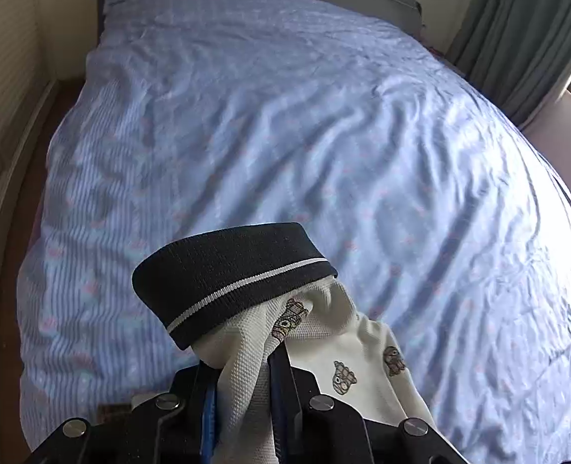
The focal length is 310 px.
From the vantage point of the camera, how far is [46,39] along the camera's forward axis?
1123mm

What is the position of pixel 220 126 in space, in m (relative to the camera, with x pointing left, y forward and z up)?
(0.098, 0.461, 0.168)

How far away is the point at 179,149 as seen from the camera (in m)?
0.412

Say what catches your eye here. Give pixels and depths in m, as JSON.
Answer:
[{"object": "dark navy ribbed waistband", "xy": [232, 276], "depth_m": 0.102}]

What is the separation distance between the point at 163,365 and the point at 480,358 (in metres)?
0.385

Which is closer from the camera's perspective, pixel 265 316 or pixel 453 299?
pixel 265 316

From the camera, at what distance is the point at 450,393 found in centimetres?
28.6

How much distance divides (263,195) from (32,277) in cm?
30.0

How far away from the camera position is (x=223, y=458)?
0.088m

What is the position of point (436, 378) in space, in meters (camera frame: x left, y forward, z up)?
(-0.178, 0.293, -0.159)

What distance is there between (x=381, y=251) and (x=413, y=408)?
0.258 m

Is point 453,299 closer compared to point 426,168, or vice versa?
point 453,299

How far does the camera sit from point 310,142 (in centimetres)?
48.0

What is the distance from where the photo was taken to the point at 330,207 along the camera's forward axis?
0.401 m

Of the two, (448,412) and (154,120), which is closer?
(448,412)

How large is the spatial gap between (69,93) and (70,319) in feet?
6.034

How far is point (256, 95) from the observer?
54.6 centimetres

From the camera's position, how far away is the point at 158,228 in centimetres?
32.7
